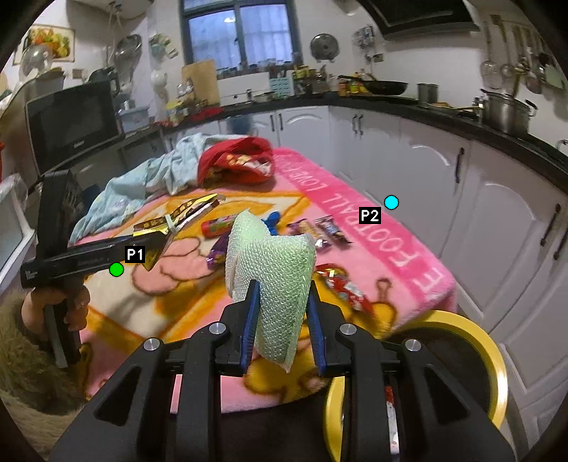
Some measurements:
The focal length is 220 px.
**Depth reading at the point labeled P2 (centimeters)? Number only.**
104.6

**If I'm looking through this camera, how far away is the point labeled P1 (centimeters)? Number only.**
33.6

